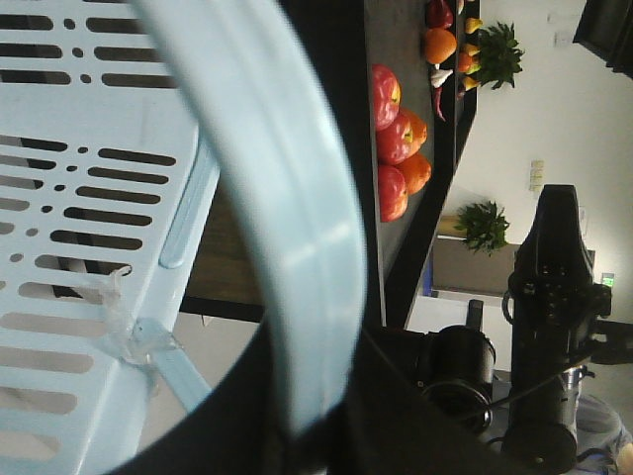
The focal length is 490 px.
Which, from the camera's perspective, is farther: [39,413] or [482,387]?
[482,387]

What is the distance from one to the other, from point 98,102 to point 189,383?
172 millimetres

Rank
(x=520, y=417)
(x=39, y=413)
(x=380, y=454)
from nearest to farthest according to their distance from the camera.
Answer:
(x=380, y=454) → (x=39, y=413) → (x=520, y=417)

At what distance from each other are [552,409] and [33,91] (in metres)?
0.429

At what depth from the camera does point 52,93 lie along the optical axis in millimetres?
285

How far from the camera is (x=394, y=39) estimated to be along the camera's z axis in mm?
1113

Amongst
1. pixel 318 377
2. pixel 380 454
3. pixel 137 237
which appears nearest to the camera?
pixel 380 454

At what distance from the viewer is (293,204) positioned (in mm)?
65

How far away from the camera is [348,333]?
9.2 centimetres

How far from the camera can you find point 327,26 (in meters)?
0.677

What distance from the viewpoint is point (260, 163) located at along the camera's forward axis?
6.3 cm

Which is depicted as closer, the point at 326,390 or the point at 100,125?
the point at 326,390

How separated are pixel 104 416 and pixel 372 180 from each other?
0.582 meters

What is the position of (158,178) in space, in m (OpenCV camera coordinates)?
(-0.085, -0.024, 0.285)

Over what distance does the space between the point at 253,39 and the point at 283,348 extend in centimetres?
5.6

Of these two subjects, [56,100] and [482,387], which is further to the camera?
[482,387]

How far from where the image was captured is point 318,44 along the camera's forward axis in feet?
2.265

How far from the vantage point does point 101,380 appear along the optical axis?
8.38 inches

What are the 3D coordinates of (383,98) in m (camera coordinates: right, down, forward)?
(0.125, -0.192, 0.775)

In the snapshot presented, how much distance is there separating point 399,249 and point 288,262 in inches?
49.35

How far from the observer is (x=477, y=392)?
1.320 feet

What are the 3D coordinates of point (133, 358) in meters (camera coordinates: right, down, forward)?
(-0.077, 0.063, 0.222)

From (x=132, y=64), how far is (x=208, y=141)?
0.852 feet
